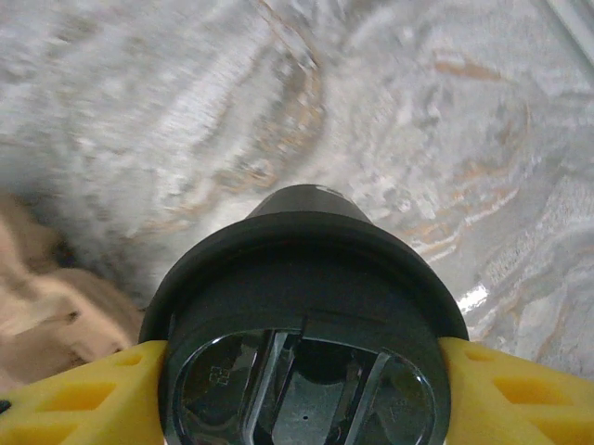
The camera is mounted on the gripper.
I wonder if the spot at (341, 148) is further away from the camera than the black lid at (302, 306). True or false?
true
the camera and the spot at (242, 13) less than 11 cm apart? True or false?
false
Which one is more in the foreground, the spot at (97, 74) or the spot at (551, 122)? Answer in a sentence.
The spot at (551, 122) is in front.
